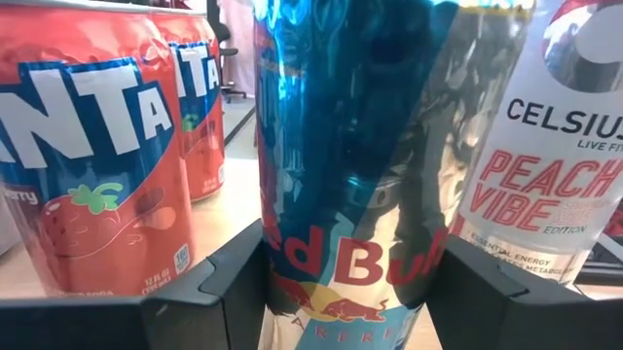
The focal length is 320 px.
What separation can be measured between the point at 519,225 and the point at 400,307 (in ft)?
0.237

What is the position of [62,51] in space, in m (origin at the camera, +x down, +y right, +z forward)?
(-0.038, -0.075, 0.093)

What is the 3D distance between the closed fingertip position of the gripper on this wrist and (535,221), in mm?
72

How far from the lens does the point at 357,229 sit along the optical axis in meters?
0.063

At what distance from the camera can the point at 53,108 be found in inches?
3.73

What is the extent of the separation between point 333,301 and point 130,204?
0.089 m

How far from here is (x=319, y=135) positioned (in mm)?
57

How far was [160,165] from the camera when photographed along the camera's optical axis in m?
0.125

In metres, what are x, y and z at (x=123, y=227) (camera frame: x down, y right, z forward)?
(0.019, -0.073, 0.120)

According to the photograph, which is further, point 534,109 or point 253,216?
point 253,216

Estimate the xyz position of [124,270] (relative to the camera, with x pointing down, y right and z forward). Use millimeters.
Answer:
(38, -78, 128)

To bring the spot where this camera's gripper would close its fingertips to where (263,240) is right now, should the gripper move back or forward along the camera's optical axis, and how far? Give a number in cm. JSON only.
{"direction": "back", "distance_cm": 2.4}

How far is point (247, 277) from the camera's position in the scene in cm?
7.3

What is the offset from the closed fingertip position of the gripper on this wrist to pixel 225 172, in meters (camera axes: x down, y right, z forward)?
(-0.023, -0.080, 0.137)

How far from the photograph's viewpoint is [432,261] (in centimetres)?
7.4

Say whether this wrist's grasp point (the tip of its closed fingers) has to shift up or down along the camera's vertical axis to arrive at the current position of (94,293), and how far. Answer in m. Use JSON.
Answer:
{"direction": "down", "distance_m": 0.028}

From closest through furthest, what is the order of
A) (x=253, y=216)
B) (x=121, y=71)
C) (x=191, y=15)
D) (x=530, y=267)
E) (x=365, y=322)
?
(x=365, y=322) → (x=121, y=71) → (x=530, y=267) → (x=191, y=15) → (x=253, y=216)

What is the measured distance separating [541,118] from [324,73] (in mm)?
91

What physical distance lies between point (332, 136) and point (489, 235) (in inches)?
4.10

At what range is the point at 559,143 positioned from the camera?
4.01 inches

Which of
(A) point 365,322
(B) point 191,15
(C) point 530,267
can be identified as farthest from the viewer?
(B) point 191,15

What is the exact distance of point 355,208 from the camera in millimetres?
61

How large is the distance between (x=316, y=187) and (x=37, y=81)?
9.2 cm

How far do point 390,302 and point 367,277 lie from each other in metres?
0.011

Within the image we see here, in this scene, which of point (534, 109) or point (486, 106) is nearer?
point (486, 106)

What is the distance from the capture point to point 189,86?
0.613 feet
